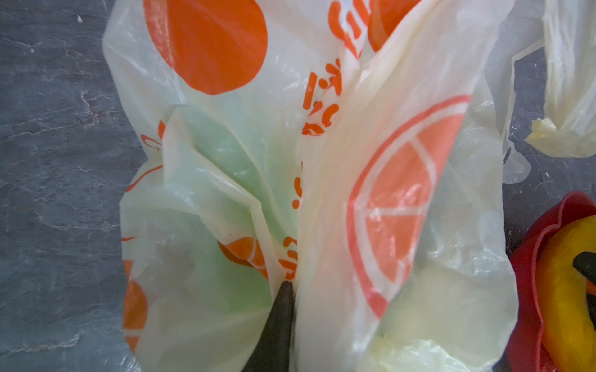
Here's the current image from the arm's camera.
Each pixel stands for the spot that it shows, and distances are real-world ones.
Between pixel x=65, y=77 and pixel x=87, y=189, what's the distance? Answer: 2.7 in.
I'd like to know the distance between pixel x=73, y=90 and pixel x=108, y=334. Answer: 5.4 in.
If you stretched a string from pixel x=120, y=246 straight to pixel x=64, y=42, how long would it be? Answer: 5.0 in.
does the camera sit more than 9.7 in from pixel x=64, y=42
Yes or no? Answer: No.
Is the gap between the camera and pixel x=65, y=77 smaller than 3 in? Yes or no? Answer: No.
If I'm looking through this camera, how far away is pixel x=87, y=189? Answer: 4.9 in.
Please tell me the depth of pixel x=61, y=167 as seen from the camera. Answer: 4.8 in.
